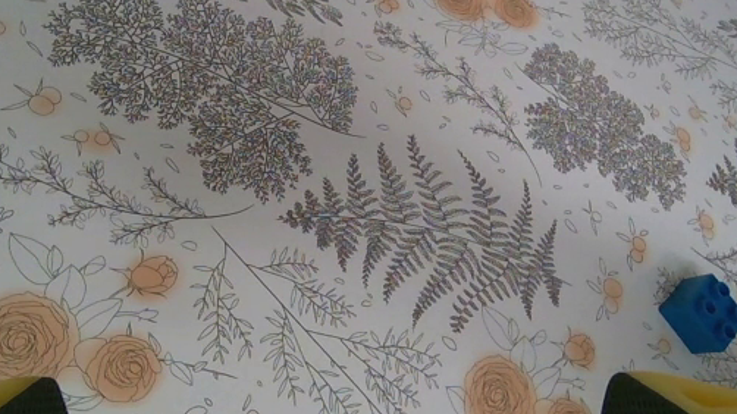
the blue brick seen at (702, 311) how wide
Best guess: 35 mm.

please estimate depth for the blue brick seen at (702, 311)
306 mm or so.

